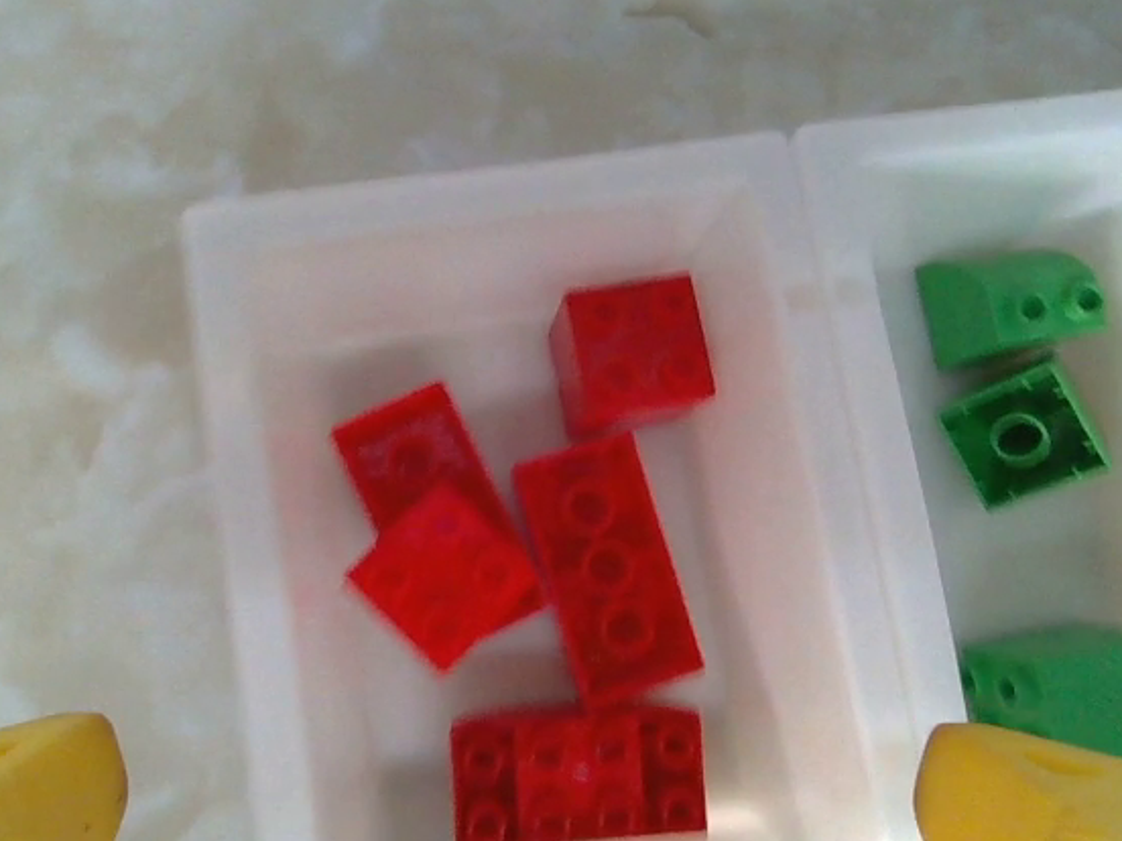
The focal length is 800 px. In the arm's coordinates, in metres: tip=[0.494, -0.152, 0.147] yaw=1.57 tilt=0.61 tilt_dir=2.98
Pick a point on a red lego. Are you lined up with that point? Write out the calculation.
Red lego: at (588, 502)
Going straight down, the gripper lands at: (468, 661)
Gap right in the picture ≈ 0.029 m
Gap up in the picture ≈ 0.041 m
Picture right, in the arm's axes = (cos(yaw), sin(yaw)) = (cos(1.57), sin(1.57)) = (0.001, 1.000)
Picture up, in the arm's axes = (-sin(yaw), cos(yaw)) = (-1.000, 0.001)
Move = gap right × picture right + gap up × picture up = 0.029 × (0.001, 1.000) + 0.041 × (-1.000, 0.001) = (-0.041, 0.029) m
New position = tip + move = (0.494, -0.152) + (-0.041, 0.029) = (0.453, -0.123) m
Distance to move = √((-0.041)² + 0.029²) = 0.050 m
Lined up (within 0.02 m)? 0.050 ≥ 0.02, so no
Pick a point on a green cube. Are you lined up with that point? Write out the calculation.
Green cube: at (1029, 299)
Going straight down, the gripper lands at: (468, 661)
Gap right in the picture ≈ 0.144 m
Gap up in the picture ≈ 0.095 m
Picture right, in the arm's axes = (cos(yaw), sin(yaw)) = (cos(1.57), sin(1.57)) = (0.001, 1.000)
Picture up, in the arm's axes = (-sin(yaw), cos(yaw)) = (-1.000, 0.001)
Move = gap right × picture right + gap up × picture up = 0.144 × (0.001, 1.000) + 0.095 × (-1.000, 0.001) = (-0.095, 0.144) m
New position = tip + move = (0.494, -0.152) + (-0.095, 0.144) = (0.399, -0.008) m
Distance to move = √((-0.095)² + 0.144²) = 0.173 m
Lined up (within 0.02 m)? 0.173 ≥ 0.02, so no
